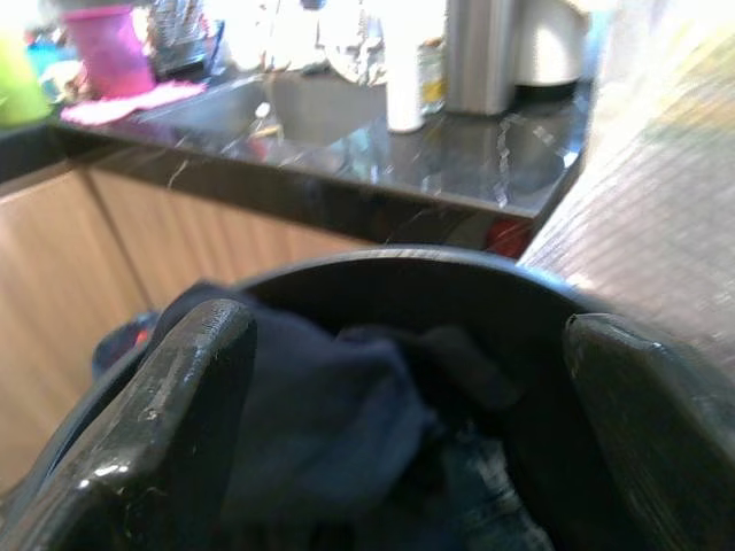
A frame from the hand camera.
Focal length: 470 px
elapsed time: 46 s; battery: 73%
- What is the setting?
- It looks like a kitchen or utility area with a glossy dark countertop, a sink and wooden cabinets.
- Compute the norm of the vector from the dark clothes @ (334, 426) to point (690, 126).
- 0.233 metres
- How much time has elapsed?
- The elapsed time is 46 s.
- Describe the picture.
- Two dark gripper fingers reach over a round black container of dark fabric, with a glossy dark counter, a sink and a pink container in the blurry background.
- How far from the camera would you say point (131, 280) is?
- Point (131, 280) sits about 1.123 metres away.
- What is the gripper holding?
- Nothing clearly; its fingers are open
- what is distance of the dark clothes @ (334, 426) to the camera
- Close to 0.230 metres.
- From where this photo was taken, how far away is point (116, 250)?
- Depth: 1.075 metres.
